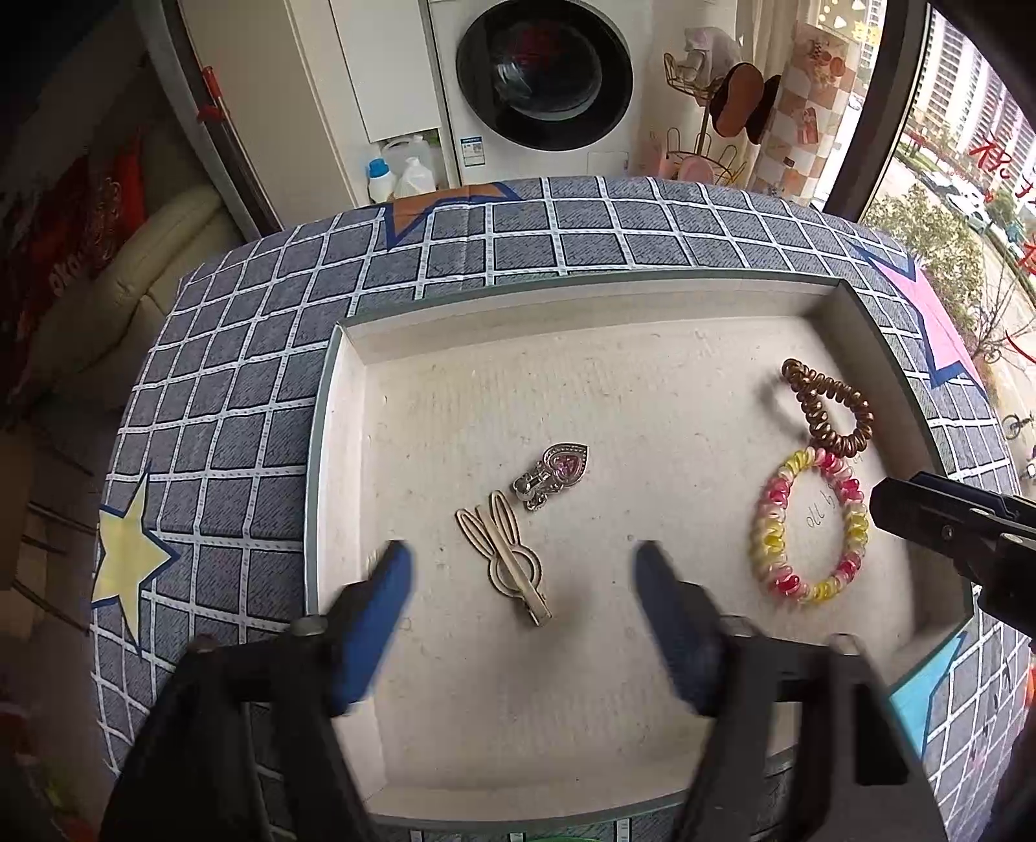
[INFO] the flat pale-gold rabbit-shaped hair clip located at (x=509, y=560) camera range (inches): 6
[INFO] the pink stone located at (x=554, y=472) depth (from camera) (inches): 6
